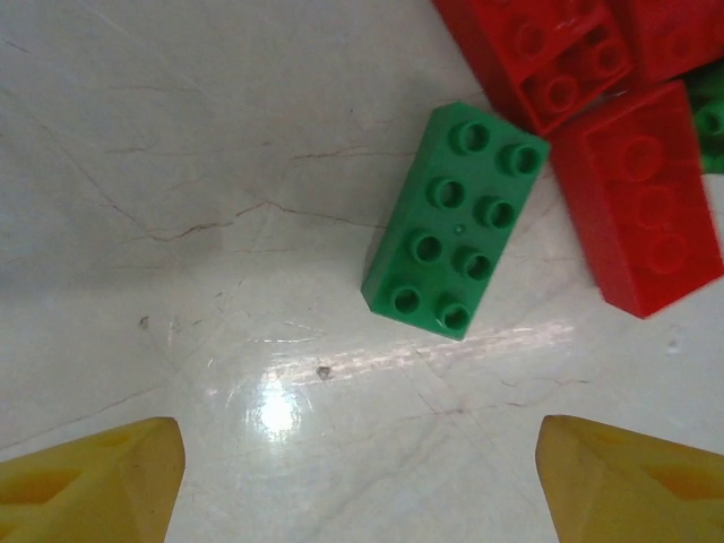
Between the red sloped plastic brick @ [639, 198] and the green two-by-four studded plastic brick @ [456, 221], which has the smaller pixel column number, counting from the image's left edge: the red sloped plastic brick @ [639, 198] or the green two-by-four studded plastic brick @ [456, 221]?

the green two-by-four studded plastic brick

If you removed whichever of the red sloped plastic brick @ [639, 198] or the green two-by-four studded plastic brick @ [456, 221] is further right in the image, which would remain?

the green two-by-four studded plastic brick

